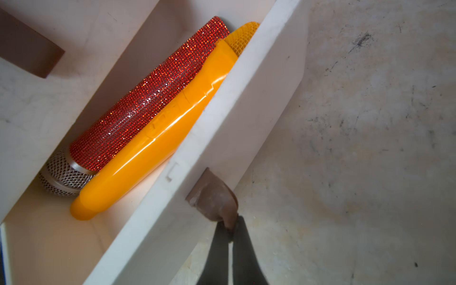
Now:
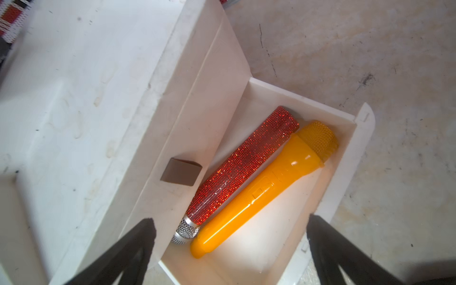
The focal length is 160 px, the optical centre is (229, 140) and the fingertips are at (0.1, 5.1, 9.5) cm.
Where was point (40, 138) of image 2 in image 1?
out of view
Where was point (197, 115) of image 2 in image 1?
out of view
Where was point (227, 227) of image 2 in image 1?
[121, 174]
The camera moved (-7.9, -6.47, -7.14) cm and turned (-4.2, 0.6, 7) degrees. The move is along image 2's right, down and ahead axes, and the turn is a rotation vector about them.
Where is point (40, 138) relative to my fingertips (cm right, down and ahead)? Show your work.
Same point in image 1: out of view, so can't triangulate
Depth ≈ 17.5 cm
Right of the camera = (x - centre x) * depth / focal length = (40 - 229) * 17.5 / 160 = -20.7 cm
Down from the camera = (y - centre y) * depth / focal length = (138 - 140) * 17.5 / 160 = -0.2 cm
Offset = (right, down, depth) - fingertips = (-20.7, -0.2, 17.5) - (0.1, 5.1, 9.5) = (-20.8, -5.3, 8.0) cm
If I closed now, would that point be between the fingertips? no
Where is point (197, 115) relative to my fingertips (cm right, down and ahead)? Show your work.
Same point in image 1: out of view, so can't triangulate
Depth ≈ 14.4 cm
Right of the camera ≈ -2.8 cm
Down from the camera ≈ -2.1 cm
Offset = (right, down, depth) - fingertips = (-2.8, -2.1, 14.4) - (0.1, 5.1, 9.5) = (-2.9, -7.2, 4.9) cm
If I closed now, would that point be between the fingertips? no
